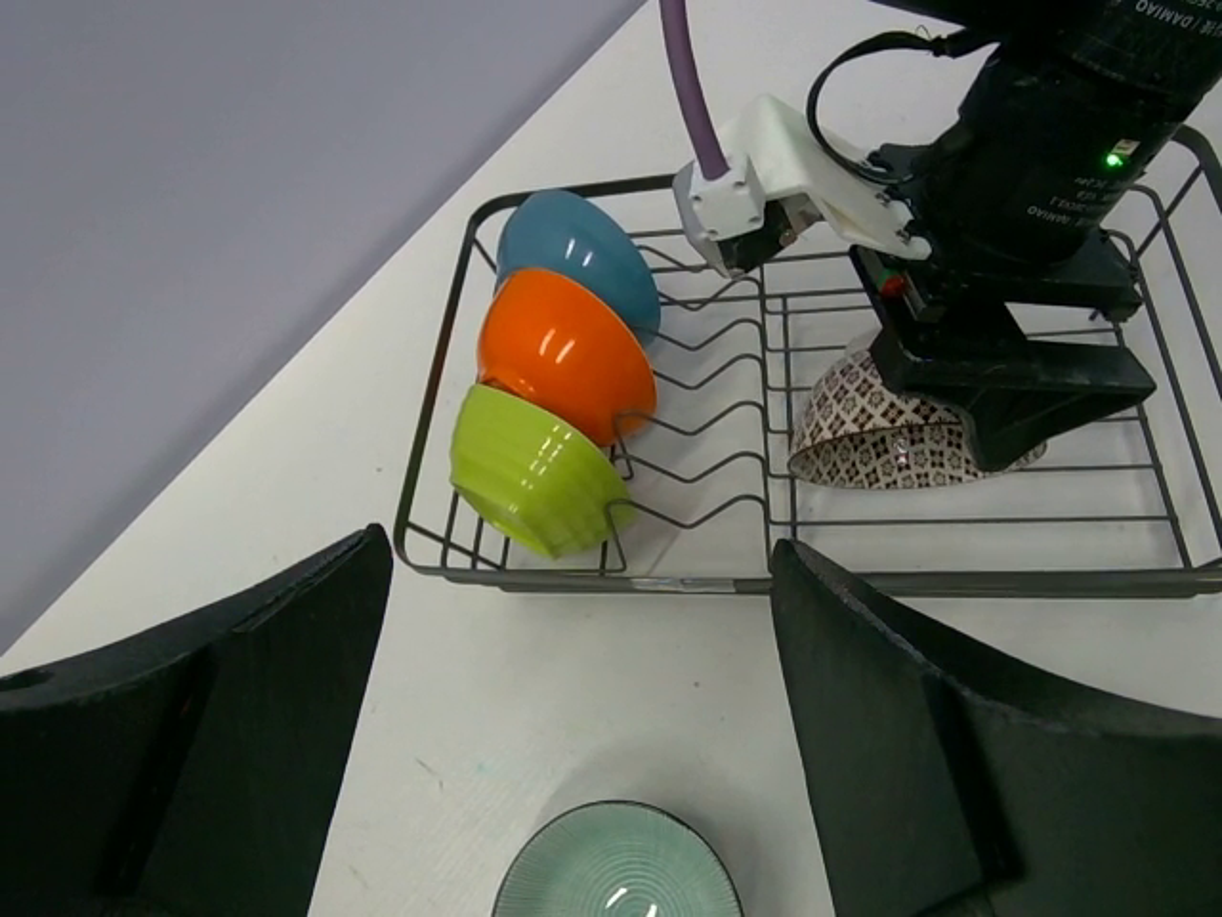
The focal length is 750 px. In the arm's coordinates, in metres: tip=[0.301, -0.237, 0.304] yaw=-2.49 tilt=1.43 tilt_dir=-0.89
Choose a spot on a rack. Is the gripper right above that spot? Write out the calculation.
Rack: pixel (1114, 516)
Going straight down, the gripper lands at: (720, 776)
Offset right in the picture ≈ 0.224 m
Offset up in the picture ≈ 0.126 m
Picture right, in the arm's axes = (cos(yaw), sin(yaw)) = (cos(-2.49), sin(-2.49)) = (-0.795, -0.606)
Picture up, in the arm's axes = (-sin(yaw), cos(yaw)) = (0.606, -0.795)
Move = offset right · picture right + offset up · picture up = 0.224 · (-0.795, -0.606) + 0.126 · (0.606, -0.795) = (-0.102, -0.236) m
Goal = tip + move = (0.301, -0.237) + (-0.102, -0.236) = (0.199, -0.473) m
Length of the move = √((-0.102)² + (-0.236)²) = 0.257 m
Lined up (within 0.02 m)? 0.257 ≥ 0.02, so no
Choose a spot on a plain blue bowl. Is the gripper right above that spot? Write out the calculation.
Plain blue bowl: pixel (558, 230)
Going straight down, the gripper lands at: (720, 776)
Offset right in the picture ≈ -0.061 m
Offset up in the picture ≈ 0.269 m
Picture right, in the arm's axes = (cos(yaw), sin(yaw)) = (cos(-2.49), sin(-2.49)) = (-0.795, -0.606)
Picture up, in the arm's axes = (-sin(yaw), cos(yaw)) = (0.606, -0.795)
Move = offset right · picture right + offset up · picture up = -0.061 · (-0.795, -0.606) + 0.269 · (0.606, -0.795) = (0.212, -0.177) m
Goal = tip + move = (0.301, -0.237) + (0.212, -0.177) = (0.513, -0.414) m
Length of the move = √(0.212² + (-0.177)²) = 0.276 m
Lined up (within 0.02 m)? 0.276 ≥ 0.02, so no
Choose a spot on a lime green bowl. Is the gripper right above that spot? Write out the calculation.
Lime green bowl: pixel (527, 472)
Going straight down, the gripper lands at: (720, 776)
Offset right in the picture ≈ -0.075 m
Offset up in the picture ≈ 0.124 m
Picture right, in the arm's axes = (cos(yaw), sin(yaw)) = (cos(-2.49), sin(-2.49)) = (-0.795, -0.606)
Picture up, in the arm's axes = (-sin(yaw), cos(yaw)) = (0.606, -0.795)
Move = offset right · picture right + offset up · picture up = -0.075 · (-0.795, -0.606) + 0.124 · (0.606, -0.795) = (0.135, -0.053) m
Goal = tip + move = (0.301, -0.237) + (0.135, -0.053) = (0.436, -0.290) m
Length of the move = √(0.135² + (-0.053)²) = 0.145 m
Lined up (within 0.02 m)? 0.145 ≥ 0.02, so no
